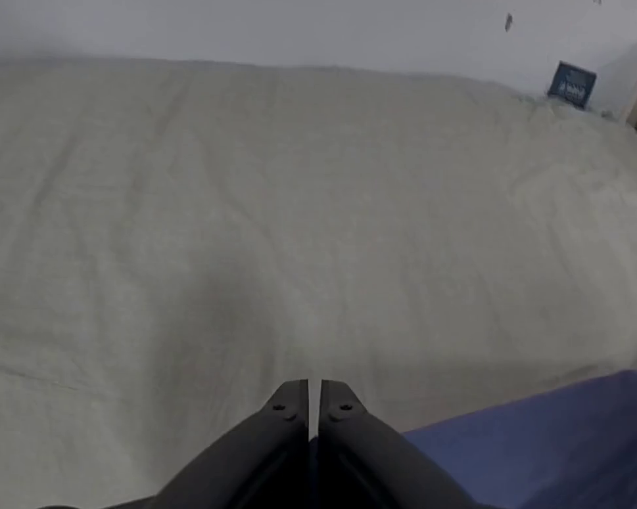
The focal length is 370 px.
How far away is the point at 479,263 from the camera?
0.407m

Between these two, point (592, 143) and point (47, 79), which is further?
point (592, 143)

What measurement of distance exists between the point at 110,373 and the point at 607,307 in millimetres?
554

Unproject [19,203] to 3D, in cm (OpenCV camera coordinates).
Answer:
(-36.0, -5.4, 35.2)

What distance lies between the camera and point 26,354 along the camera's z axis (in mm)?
252

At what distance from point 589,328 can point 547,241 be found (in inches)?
5.37

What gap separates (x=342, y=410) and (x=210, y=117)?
53.4 cm

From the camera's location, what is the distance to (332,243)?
15.55 inches

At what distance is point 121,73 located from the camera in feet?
2.003

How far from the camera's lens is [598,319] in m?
0.375

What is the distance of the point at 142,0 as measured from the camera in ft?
1.981

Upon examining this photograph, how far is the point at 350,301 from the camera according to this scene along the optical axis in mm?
351

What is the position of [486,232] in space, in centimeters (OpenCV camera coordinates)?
(21.3, -2.6, 44.4)

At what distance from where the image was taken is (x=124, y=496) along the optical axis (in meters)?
0.209

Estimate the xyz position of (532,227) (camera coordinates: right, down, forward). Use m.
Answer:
(0.298, -0.033, 0.463)

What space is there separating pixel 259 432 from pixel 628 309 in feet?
1.742

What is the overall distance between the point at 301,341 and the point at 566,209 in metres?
0.475

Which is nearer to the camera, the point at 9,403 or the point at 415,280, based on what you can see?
the point at 9,403

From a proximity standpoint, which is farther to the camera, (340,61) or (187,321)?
(340,61)

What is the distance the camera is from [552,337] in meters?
0.351

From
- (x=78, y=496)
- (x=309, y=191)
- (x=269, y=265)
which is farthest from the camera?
(x=309, y=191)

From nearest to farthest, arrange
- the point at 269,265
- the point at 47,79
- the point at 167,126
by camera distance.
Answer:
the point at 269,265 → the point at 167,126 → the point at 47,79

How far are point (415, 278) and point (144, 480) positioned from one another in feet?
1.009
